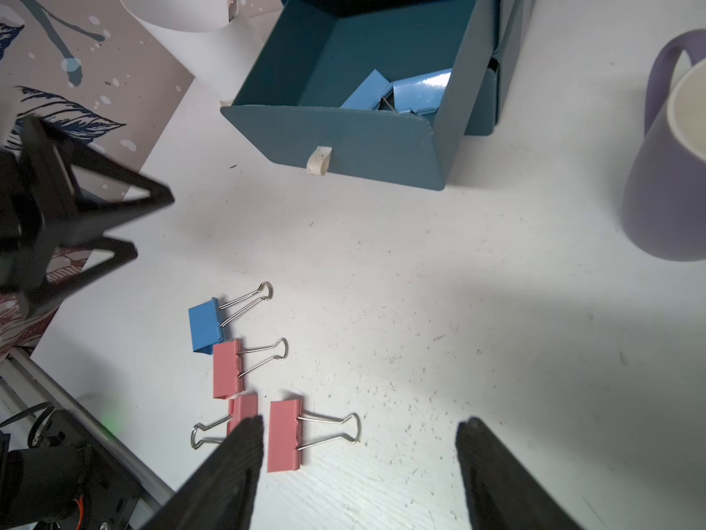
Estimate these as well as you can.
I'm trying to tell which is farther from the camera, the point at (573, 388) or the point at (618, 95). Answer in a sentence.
The farther one is the point at (618, 95).
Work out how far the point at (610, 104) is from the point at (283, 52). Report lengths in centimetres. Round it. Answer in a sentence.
I get 30 cm.
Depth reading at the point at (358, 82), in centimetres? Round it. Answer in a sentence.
I'd say 28 cm.
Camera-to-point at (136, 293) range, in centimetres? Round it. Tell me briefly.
Depth: 43 cm.
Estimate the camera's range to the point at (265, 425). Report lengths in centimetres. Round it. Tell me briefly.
Around 28 cm.
